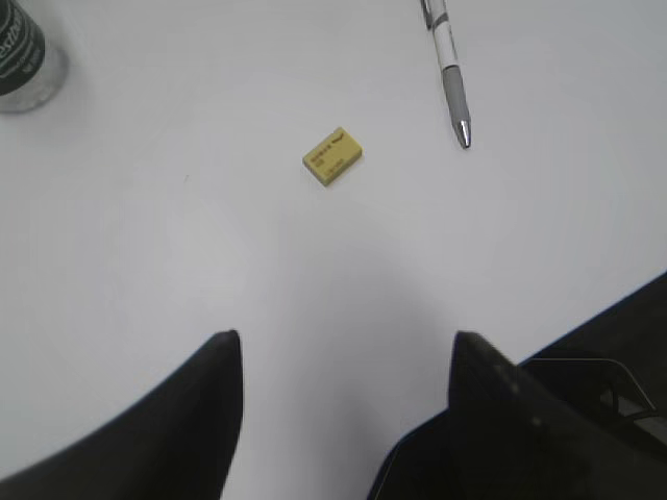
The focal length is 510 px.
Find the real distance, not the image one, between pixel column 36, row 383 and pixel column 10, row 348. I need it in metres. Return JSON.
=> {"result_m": 0.026}
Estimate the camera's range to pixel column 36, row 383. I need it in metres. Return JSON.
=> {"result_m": 0.285}
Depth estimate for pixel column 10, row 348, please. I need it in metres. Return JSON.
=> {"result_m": 0.290}
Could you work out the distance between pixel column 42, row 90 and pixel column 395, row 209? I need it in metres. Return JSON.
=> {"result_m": 0.230}
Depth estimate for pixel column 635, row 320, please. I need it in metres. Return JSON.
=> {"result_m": 1.043}
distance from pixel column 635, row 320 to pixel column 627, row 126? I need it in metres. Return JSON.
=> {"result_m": 0.859}
